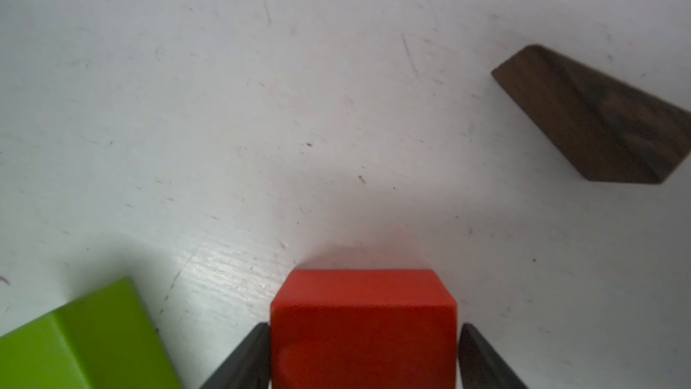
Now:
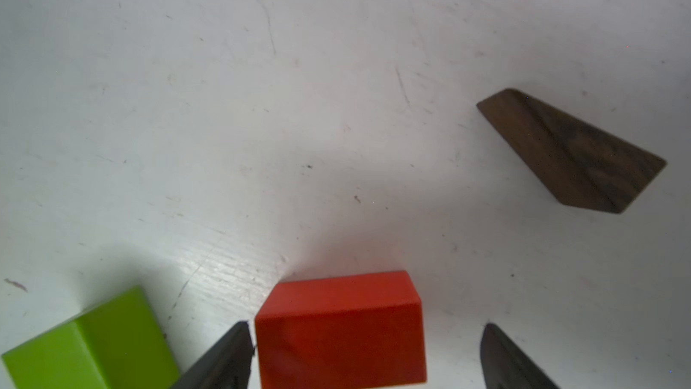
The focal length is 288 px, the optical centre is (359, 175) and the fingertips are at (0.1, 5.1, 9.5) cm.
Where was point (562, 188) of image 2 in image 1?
[589, 161]
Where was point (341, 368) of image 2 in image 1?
[361, 369]
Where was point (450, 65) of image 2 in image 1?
[461, 30]
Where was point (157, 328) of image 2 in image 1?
[148, 322]
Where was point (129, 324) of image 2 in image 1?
[116, 317]
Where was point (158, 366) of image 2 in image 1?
[151, 364]
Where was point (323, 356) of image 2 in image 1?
[342, 355]
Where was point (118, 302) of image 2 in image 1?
[103, 292]
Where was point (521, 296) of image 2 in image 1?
[543, 284]
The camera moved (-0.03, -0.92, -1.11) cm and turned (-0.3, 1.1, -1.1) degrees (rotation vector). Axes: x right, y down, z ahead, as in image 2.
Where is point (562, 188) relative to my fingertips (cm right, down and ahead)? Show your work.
In image 1: (589, 161)
Lens distortion: small
With the camera's turn undone = (589, 161) rotated by (0.3, -1.1, 1.1) degrees = (580, 164)
Parallax in y = 164 - 188 = -24 px
Pixels from centre = 164 - 175 = -11 px
Depth = (focal length * move down - pixels from centre * move ahead) / parallax = (288 * (-0.92) - (-11) * (-1.11)) / (-24) = (-264.96 - 12.21) / (-24) = -277.17 / (-24) = 11.5 cm
Right of the camera = (x - centre x) * depth / focal length = (562 - 359) * 11.5 / 288 = 8.1 cm
Down from the camera = (y - centre y) * depth / focal length = (188 - 175) * 11.5 / 288 = 0.5 cm
From the fingertips = (right, down, depth) - fingertips = (8.1, 0.5, 11.5) - (0.1, 5.1, 9.5) = (8.0, -4.6, 2.0) cm
Would the fingertips close on that exact spot? no
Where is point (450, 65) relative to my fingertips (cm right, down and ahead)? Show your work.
In image 1: (461, 30)
Lens distortion: small
With the camera's turn undone = (461, 30) rotated by (0.3, -1.1, 1.1) degrees = (458, 31)
Parallax in y = 31 - 65 = -34 px
Pixels from centre = 31 - 175 = -144 px
Depth = (focal length * move down - pixels from centre * move ahead) / parallax = (288 * (-0.92) - (-144) * (-1.11)) / (-34) = (-264.96 - 159.84) / (-34) = -424.8 / (-34) = 12.5 cm
Right of the camera ≈ 4.0 cm
Down from the camera ≈ -4.5 cm
From the fingertips = (right, down, depth) - fingertips = (4.0, -4.5, 12.5) - (0.1, 5.1, 9.5) = (3.9, -9.6, 3.0) cm
Would the fingertips close on that exact spot? no
